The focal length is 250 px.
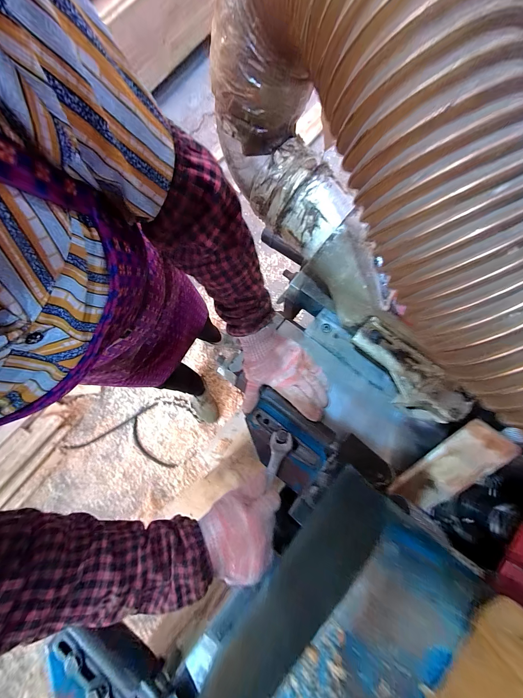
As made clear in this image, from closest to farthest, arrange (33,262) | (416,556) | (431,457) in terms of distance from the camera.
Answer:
(33,262) → (416,556) → (431,457)

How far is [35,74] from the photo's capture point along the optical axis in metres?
0.119

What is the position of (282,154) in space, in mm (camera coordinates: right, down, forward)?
(29, -261, 330)

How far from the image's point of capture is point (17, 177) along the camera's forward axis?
13.7 cm

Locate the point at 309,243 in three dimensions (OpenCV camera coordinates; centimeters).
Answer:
(7.2, -15.5, 36.1)

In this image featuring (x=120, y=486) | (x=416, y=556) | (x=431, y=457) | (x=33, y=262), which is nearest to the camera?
(x=33, y=262)

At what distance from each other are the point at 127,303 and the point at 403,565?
1.085 feet

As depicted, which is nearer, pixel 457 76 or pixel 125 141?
pixel 457 76

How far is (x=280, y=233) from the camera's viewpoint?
0.385m

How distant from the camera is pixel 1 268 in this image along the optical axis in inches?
5.93

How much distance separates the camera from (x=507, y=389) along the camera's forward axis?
0.561 feet

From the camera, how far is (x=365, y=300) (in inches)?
13.36

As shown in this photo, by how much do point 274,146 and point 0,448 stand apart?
160.2 centimetres

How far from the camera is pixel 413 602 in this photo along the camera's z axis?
188 millimetres

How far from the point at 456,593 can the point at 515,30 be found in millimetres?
358

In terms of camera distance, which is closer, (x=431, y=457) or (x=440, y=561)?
(x=440, y=561)

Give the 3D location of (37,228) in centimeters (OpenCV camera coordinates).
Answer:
(-13.7, -7.4, 15.4)

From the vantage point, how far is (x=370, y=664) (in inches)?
7.13

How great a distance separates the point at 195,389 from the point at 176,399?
0.121 metres

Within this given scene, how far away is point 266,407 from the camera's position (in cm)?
40.5

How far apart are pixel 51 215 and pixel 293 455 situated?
388 millimetres

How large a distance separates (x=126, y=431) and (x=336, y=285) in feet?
4.054

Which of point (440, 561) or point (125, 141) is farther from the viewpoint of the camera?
point (440, 561)
